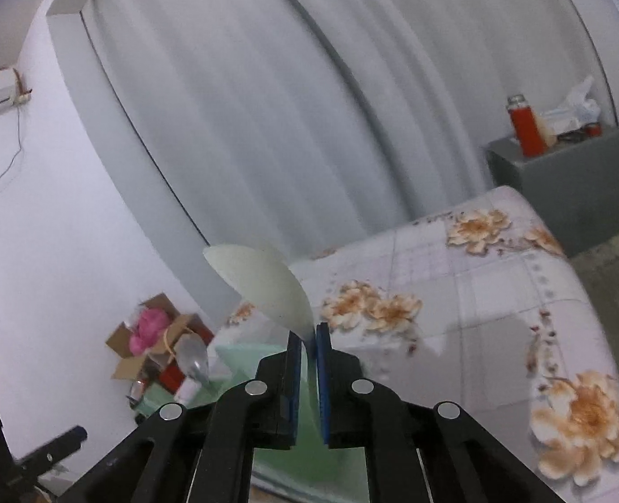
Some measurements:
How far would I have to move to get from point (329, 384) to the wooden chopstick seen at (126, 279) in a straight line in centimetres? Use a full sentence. I can't tell, because I don't see any wooden chopstick.
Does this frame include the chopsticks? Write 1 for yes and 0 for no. 0
Give a pixel on the pale ladle, and its distance along the optical axis in centimetres. (264, 285), 10.5 cm
